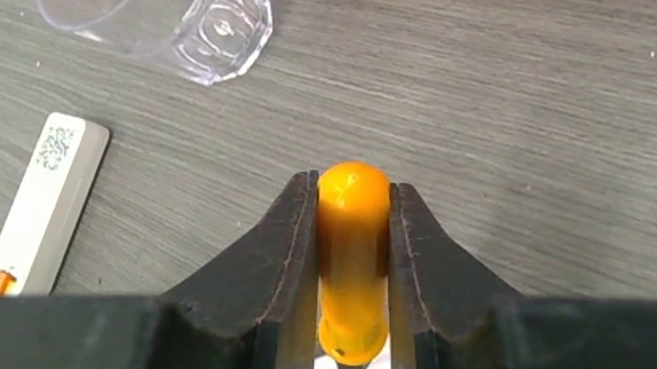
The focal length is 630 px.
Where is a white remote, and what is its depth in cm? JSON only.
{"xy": [63, 167], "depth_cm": 34.5}
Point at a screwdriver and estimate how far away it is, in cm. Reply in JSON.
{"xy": [351, 190], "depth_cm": 12.3}
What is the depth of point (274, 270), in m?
0.090
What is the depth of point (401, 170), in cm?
27.5
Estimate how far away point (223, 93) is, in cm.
33.6
